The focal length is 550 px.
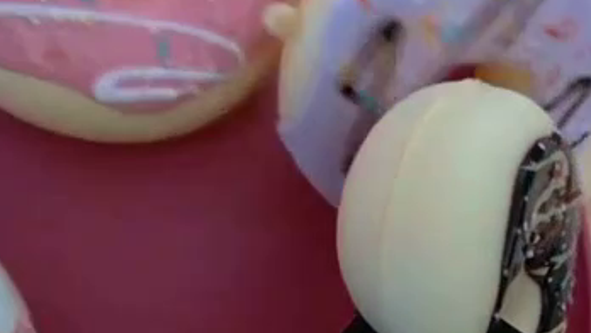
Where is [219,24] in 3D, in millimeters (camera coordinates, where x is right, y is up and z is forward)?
(-16, 31, 129)

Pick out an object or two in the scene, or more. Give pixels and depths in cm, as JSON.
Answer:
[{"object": "purple donut", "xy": [478, 0], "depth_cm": 10.9}, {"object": "pink donut", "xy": [87, 0], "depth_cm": 12.1}, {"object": "chocolate-brown donut", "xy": [455, 213], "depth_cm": 7.4}]

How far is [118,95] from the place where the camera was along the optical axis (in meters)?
0.12

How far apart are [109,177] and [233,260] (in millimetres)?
36

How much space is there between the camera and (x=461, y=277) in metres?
0.07

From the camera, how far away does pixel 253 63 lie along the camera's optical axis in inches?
5.26

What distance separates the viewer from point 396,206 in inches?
3.05

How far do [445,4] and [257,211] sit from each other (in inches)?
2.80

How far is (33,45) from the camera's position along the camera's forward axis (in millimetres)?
118

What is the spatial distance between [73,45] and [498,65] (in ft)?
0.29

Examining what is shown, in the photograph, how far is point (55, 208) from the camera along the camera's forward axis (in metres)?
0.14

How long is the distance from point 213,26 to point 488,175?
0.07 meters

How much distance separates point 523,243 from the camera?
3.29 inches

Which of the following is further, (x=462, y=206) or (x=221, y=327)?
(x=221, y=327)

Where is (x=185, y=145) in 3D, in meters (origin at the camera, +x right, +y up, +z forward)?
(-0.028, 0.005, 0.150)

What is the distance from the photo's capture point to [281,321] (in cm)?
14.0
